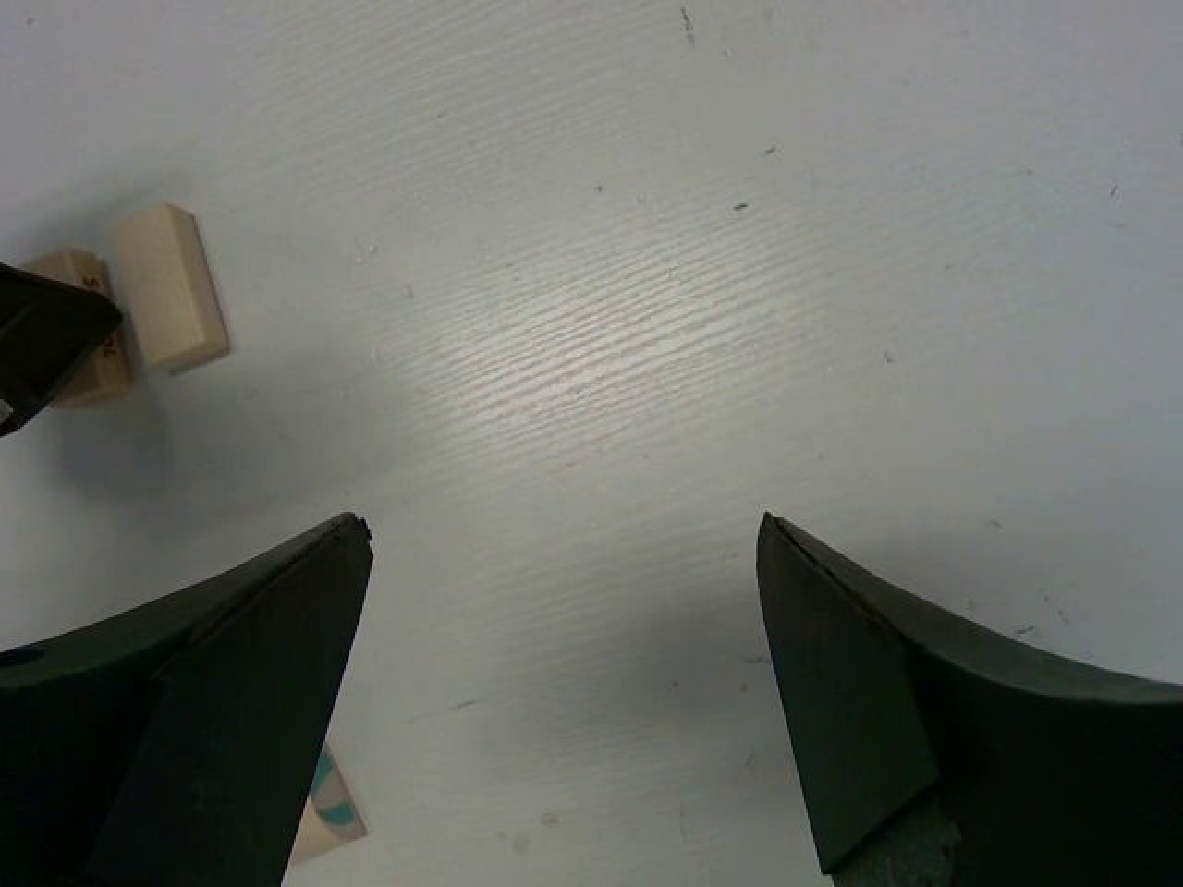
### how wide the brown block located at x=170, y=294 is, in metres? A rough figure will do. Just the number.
0.03

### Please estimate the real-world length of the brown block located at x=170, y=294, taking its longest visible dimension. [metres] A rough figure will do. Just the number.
0.06

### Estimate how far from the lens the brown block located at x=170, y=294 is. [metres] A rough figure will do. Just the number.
0.28

